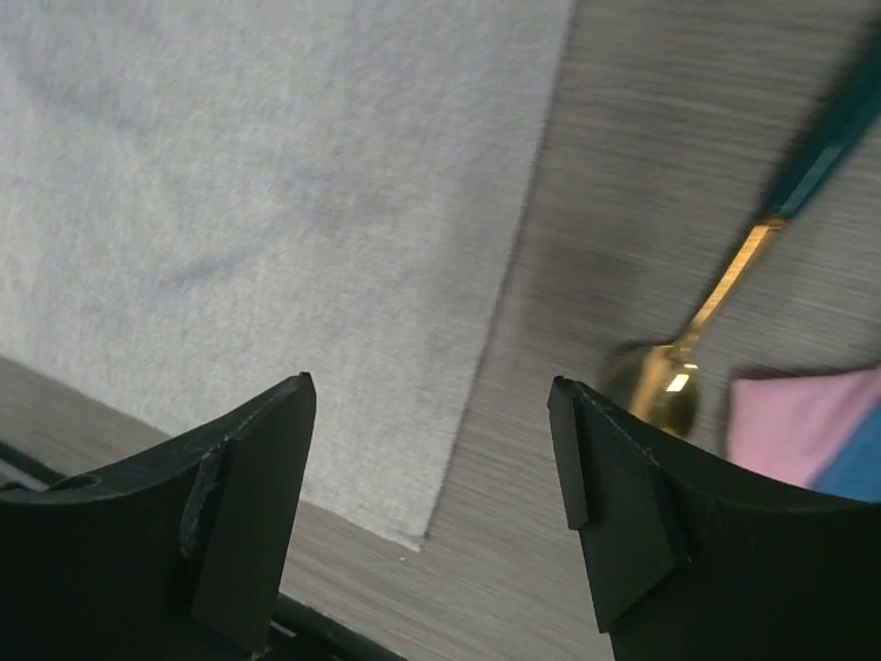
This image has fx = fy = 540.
Input: Give me the range from the camera to the spoon.
Output: Approximately 197mm.
Input: Does the ray from the fingers go within 40mm of the spoon? (yes/no)
Output: no
Input: hmm, the blue cloth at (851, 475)... left of my hand or right?
Output: Right, no doubt.
